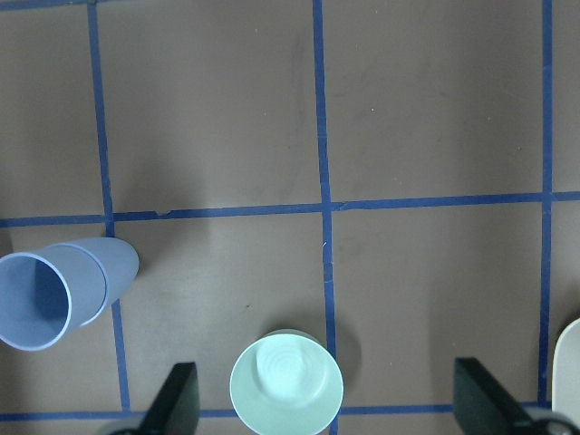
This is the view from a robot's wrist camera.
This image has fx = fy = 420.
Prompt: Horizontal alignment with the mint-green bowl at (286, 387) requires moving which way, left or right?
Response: left

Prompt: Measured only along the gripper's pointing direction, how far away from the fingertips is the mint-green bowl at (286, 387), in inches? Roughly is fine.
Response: 12

